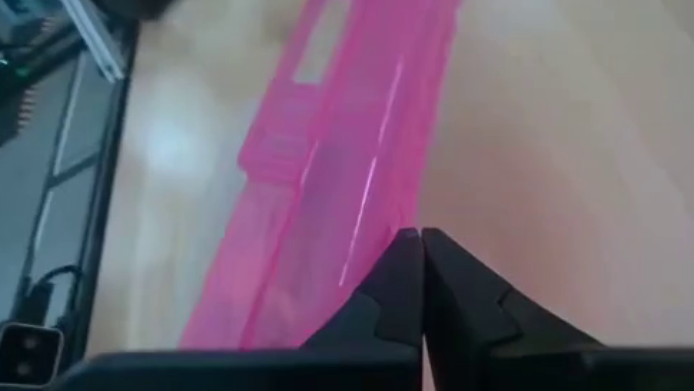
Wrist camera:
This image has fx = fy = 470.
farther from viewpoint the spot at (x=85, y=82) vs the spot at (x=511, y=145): the spot at (x=85, y=82)
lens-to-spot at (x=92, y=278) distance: 41.9 cm
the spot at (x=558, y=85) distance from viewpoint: 26.2 cm
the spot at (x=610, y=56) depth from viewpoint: 25.3 cm
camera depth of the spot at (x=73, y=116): 57.1 cm
